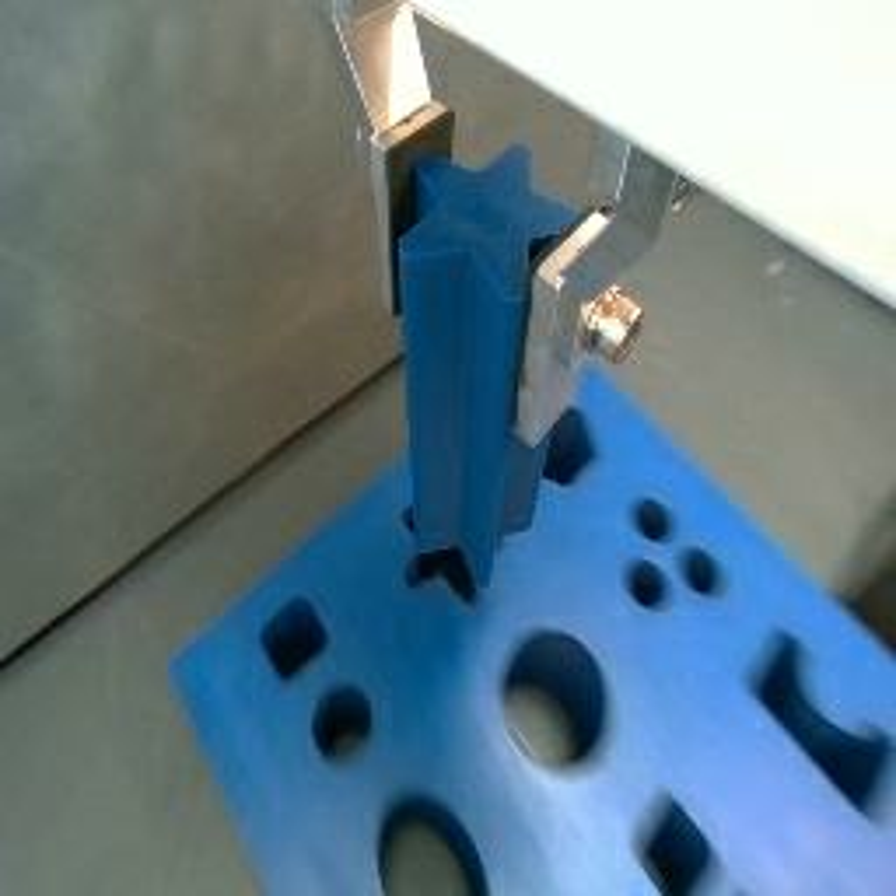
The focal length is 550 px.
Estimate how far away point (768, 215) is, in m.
0.07
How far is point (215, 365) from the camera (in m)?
0.29
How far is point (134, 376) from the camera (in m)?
0.27
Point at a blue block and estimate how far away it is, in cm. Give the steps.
Location: (733, 726)
Edges: (208, 633), (862, 633)
Apparent size = 862 - 208 = 654 px
Real size ≈ 27.1 cm
Distance = focal length × real size / apparent size = 550 × 27.1 / 654 = 22.8 cm
